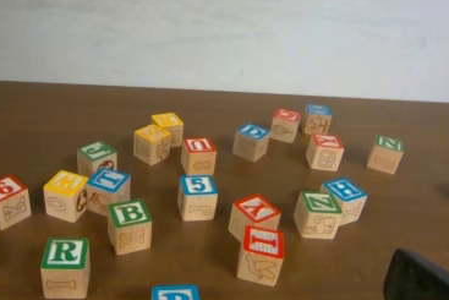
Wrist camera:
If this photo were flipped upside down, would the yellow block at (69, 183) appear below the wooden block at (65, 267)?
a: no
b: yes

b: yes

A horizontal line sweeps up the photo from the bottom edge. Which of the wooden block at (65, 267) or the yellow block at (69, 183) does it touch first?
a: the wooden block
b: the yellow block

a: the wooden block

